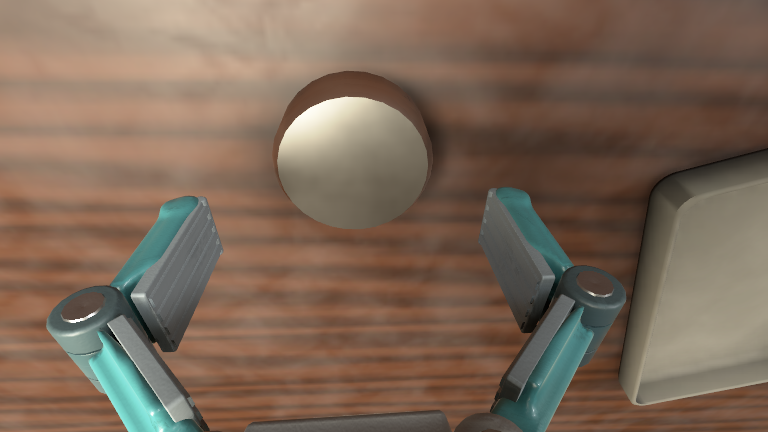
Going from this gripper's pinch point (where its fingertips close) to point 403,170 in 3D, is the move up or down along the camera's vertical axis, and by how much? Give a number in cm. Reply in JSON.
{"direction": "up", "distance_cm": 2.1}

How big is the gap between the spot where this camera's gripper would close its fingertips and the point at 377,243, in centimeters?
8.3

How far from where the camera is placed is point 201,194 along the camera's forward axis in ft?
0.62

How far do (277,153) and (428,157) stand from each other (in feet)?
0.21

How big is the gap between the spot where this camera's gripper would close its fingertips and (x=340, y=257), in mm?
90

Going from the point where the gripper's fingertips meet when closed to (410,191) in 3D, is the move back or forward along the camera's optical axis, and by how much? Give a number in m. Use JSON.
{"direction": "forward", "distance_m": 0.032}

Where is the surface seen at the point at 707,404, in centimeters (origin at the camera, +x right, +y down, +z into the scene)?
(31.8, 18.5, 36.6)

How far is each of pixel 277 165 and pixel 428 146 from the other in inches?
2.52

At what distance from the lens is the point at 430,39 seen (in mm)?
153

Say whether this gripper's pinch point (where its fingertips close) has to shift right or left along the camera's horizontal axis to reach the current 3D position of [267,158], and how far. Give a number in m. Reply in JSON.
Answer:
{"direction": "left", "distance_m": 0.045}

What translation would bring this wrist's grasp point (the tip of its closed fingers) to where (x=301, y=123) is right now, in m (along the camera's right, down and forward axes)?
(-0.021, -0.037, 0.010)

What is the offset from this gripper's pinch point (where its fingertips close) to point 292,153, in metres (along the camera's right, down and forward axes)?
(-0.026, -0.027, 0.017)

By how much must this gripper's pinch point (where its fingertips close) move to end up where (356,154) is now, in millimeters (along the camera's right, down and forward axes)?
(0, -27, 19)

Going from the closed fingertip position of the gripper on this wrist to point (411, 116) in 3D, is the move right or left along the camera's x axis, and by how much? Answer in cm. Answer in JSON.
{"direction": "right", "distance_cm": 2.3}

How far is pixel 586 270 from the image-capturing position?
9.7 cm

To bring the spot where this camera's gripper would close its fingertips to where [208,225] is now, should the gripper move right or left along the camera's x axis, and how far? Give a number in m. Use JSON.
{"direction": "left", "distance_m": 0.047}

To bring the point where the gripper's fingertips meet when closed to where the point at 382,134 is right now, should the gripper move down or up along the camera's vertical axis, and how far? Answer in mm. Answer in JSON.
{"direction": "up", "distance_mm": 34}

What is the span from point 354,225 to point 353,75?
0.07 metres

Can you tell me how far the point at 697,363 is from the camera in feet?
1.03

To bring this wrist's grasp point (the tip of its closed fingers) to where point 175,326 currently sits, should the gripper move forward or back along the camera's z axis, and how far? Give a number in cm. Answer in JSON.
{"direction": "back", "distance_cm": 3.2}
